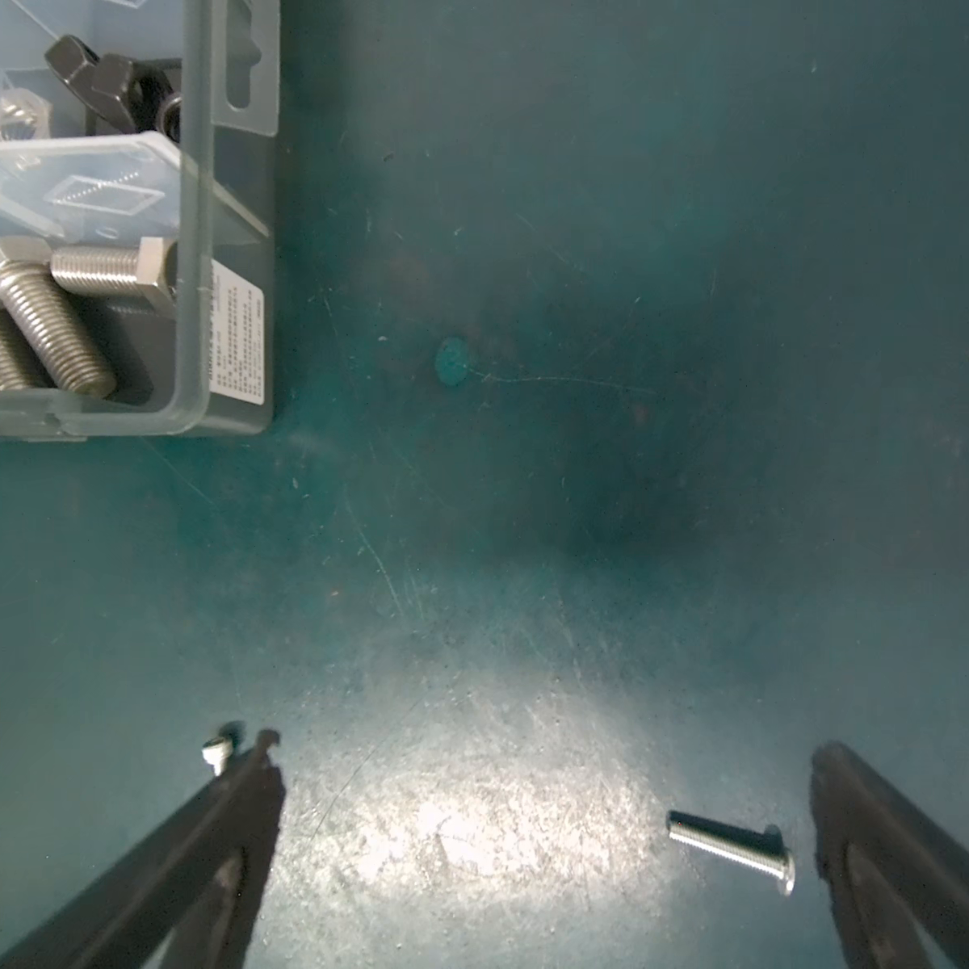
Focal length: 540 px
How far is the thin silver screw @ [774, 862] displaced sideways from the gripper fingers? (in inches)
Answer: Right by 2.9in.
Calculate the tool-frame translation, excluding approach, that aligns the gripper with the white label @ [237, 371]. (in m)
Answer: Left by 0.089m, up by 0.038m.
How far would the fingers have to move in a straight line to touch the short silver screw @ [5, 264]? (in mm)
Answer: Approx. 216mm.
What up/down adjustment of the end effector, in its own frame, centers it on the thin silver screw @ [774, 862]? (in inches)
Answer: Down by 3.7in.
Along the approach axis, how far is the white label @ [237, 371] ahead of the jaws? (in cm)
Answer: Approx. 9.7cm.
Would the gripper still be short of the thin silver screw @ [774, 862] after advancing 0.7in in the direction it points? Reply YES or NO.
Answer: YES.
